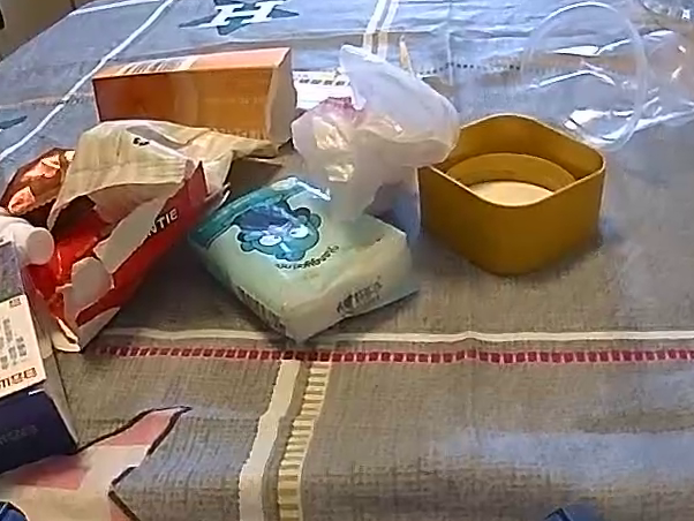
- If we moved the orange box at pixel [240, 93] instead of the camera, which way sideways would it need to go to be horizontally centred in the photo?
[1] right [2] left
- [1]
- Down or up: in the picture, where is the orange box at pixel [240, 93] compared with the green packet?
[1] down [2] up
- [2]
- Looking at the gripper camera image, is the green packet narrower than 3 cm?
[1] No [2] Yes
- [1]
